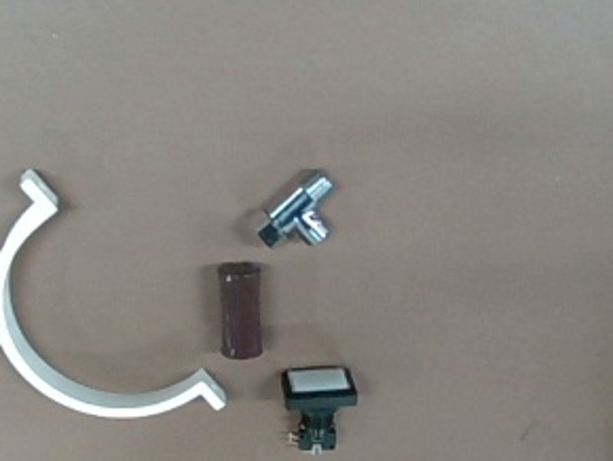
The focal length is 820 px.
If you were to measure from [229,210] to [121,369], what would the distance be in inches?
5.32

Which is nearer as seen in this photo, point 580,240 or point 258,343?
point 258,343

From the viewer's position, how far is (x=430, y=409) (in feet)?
2.007

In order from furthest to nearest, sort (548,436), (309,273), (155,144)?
1. (548,436)
2. (309,273)
3. (155,144)

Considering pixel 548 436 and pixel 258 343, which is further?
pixel 548 436

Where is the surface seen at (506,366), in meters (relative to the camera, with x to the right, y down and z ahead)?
(0.152, 0.104, 0.613)

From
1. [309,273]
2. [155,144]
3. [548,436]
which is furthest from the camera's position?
[548,436]

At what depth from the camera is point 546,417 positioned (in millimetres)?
629

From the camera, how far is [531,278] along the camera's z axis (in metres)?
0.597

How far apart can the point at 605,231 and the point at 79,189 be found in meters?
0.371

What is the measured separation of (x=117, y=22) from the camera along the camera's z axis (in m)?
0.514

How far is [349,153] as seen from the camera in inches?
21.82

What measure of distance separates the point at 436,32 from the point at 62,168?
0.835ft

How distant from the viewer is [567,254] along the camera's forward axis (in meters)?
0.596

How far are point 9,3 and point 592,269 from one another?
431mm

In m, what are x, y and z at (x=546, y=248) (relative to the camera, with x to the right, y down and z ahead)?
(0.175, 0.014, 0.593)

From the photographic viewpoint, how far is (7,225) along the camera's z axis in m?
0.534

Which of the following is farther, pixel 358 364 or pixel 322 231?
pixel 358 364

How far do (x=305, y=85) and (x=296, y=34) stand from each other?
3.1cm

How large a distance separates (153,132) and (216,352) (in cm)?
15.7

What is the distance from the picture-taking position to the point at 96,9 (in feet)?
1.675

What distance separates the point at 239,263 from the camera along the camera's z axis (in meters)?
0.561

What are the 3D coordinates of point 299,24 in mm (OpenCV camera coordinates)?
(-4, -127, 529)
